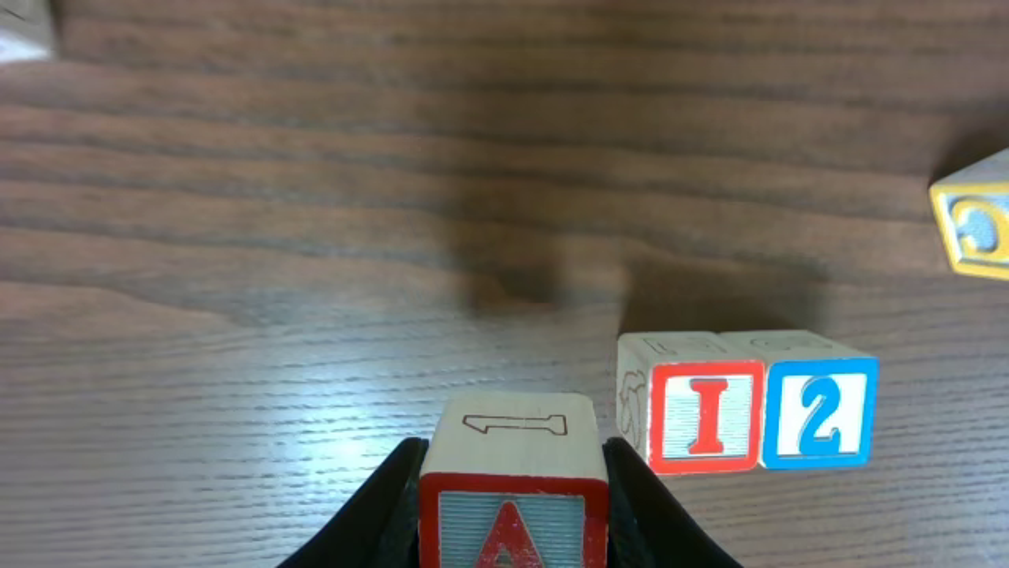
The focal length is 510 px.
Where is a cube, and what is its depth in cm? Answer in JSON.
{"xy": [513, 472], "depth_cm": 7.9}
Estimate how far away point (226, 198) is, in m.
0.14
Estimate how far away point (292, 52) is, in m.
0.14
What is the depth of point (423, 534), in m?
0.08
